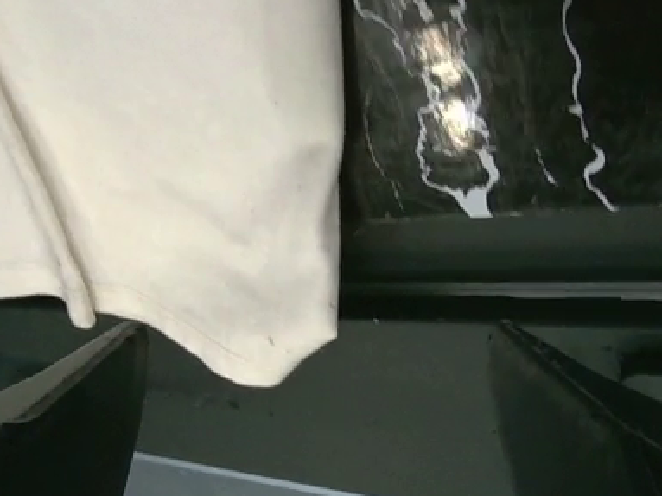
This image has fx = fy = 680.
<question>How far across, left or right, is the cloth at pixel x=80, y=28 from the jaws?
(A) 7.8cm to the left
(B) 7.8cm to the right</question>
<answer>A</answer>
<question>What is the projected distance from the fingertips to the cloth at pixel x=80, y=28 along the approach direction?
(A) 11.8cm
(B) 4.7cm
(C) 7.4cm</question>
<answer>A</answer>
